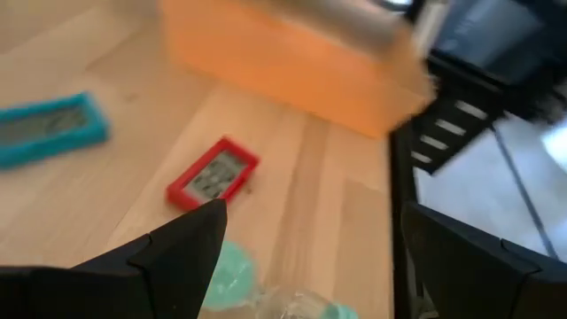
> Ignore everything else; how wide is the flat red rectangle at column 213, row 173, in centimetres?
about 3.6 centimetres
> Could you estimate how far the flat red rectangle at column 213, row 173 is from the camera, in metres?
about 0.200 metres
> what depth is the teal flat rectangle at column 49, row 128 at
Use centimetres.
about 17.7 centimetres
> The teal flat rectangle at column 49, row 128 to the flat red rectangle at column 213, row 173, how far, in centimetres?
about 10.3 centimetres
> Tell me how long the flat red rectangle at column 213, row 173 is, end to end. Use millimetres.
about 62 millimetres
